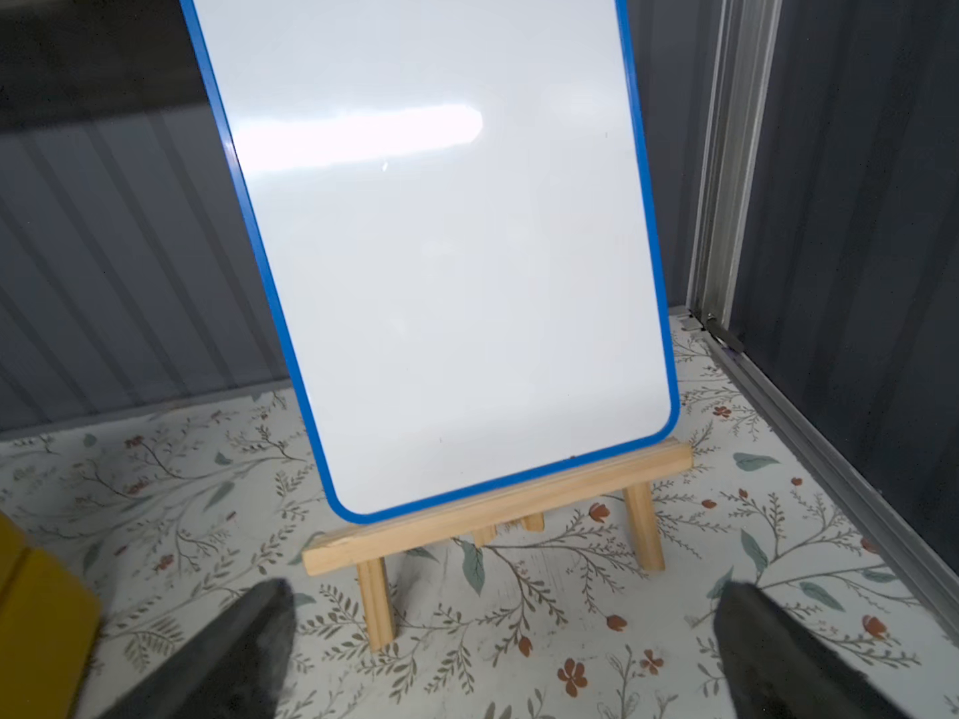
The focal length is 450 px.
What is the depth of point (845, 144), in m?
0.343
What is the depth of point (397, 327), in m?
0.238
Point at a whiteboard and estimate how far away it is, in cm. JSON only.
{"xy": [441, 234], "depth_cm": 23.5}
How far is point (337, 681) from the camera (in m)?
0.274
